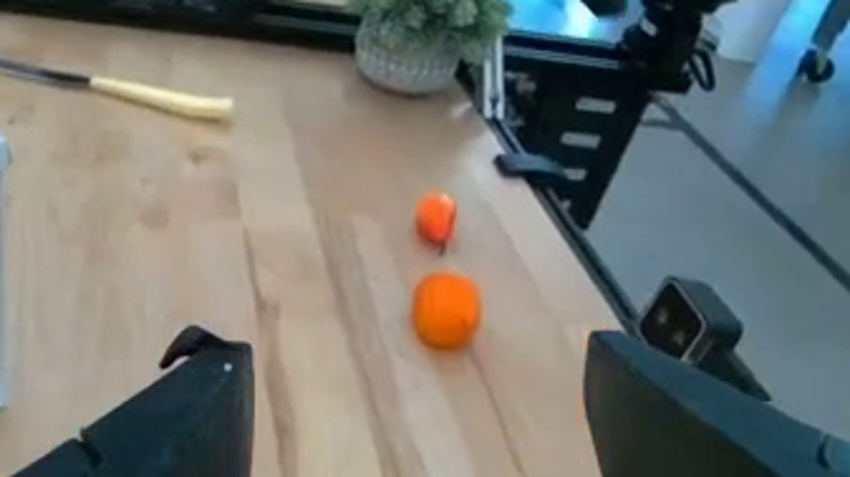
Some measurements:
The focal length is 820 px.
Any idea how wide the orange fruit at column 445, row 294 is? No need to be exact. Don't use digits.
three centimetres
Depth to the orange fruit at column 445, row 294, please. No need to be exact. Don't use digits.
forty-five centimetres
